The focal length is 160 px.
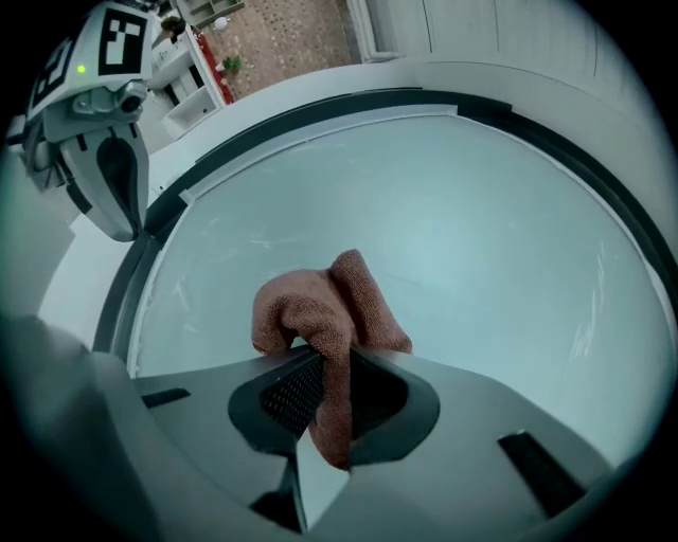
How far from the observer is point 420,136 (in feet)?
1.082

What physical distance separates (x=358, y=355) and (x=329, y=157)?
0.399 meters

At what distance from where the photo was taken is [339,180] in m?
0.269

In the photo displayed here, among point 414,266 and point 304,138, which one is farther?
point 304,138

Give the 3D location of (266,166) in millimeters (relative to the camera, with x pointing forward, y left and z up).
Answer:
(422, 225, 311)

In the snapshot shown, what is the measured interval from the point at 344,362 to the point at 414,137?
0.508 metres

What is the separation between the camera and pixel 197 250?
0.890 ft

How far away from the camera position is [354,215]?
21.7 cm

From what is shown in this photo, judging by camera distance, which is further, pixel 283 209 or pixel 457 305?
pixel 283 209

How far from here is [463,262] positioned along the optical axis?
6.37 inches

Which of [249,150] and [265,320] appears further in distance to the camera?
[249,150]

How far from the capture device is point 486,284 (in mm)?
149

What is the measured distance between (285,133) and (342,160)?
0.334 m

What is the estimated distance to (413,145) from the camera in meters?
0.302

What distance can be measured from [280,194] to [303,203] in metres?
0.074

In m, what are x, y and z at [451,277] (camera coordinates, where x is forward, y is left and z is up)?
(0.159, -0.127, -0.012)

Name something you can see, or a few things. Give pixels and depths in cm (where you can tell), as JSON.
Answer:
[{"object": "bunched reddish-brown cloth", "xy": [321, 308], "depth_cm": 9.8}, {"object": "streaked window glass", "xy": [455, 211]}]

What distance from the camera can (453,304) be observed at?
152mm
